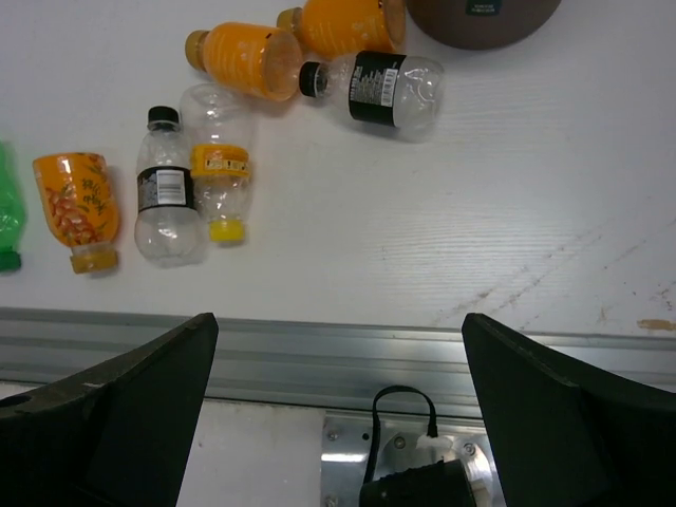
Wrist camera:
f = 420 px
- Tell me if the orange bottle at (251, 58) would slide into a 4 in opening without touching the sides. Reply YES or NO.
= YES
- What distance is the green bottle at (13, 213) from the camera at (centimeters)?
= 47.0
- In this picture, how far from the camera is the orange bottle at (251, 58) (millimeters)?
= 368
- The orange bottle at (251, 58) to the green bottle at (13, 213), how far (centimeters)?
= 33.8
